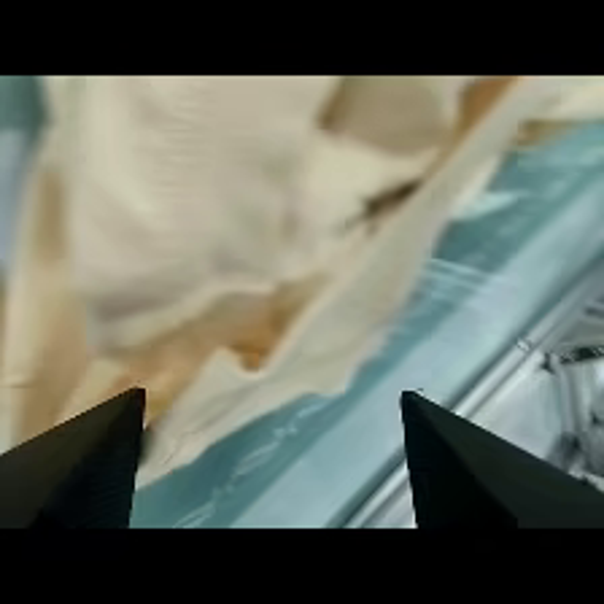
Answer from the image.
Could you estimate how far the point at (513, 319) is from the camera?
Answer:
approx. 14 inches
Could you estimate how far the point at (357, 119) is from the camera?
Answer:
approx. 10 inches
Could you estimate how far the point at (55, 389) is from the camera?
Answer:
approx. 8 inches
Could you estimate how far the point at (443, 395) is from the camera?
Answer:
approx. 13 inches
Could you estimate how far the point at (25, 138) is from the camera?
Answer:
approx. 7 inches
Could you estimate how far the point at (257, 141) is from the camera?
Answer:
approx. 9 inches
